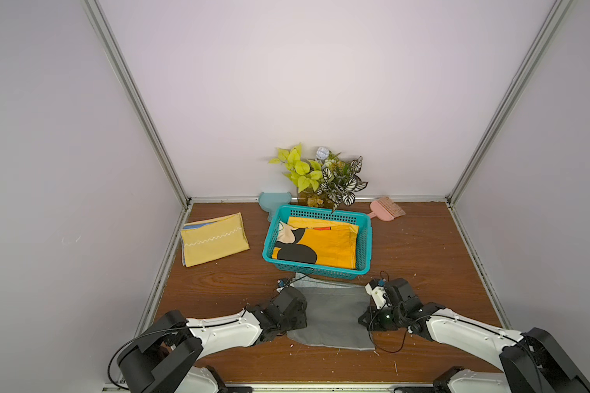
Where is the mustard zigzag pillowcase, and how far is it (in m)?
(223, 235), 1.100 m
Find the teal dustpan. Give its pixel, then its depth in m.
(270, 202), 1.222 m
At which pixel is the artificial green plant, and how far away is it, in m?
(327, 180), 0.943 m
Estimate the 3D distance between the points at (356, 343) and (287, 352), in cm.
20.5
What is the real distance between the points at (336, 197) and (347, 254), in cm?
20.3
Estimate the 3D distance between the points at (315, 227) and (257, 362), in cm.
50.5
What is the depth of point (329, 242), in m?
1.028
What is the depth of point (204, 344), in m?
0.474
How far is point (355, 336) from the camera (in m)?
0.849
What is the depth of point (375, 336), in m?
0.862
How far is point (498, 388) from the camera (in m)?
0.515
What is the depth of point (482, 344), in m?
0.499
